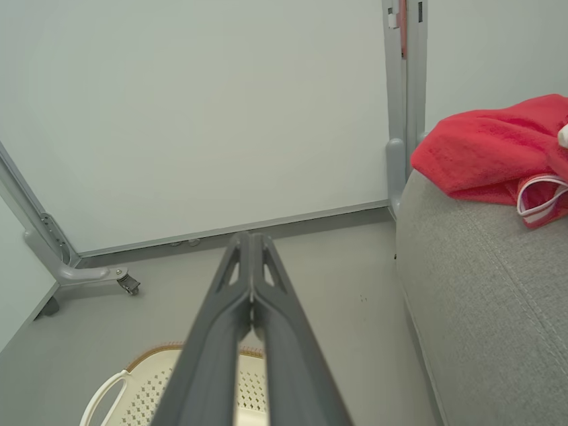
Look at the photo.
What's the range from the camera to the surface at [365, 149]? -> ~80.0 centimetres.
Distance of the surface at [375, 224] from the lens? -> ~91.6 centimetres.
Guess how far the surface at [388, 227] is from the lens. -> ~89.0 centimetres.
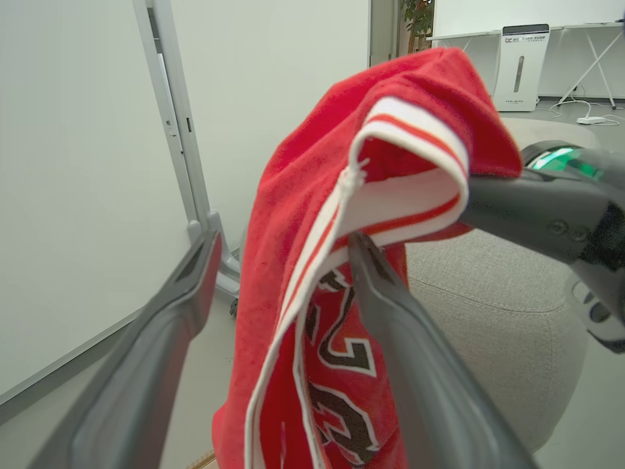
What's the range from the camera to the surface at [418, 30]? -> ~462.3 centimetres.
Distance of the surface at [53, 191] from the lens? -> ~55.0 centimetres.
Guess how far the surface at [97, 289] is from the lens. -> ~66.5 centimetres.
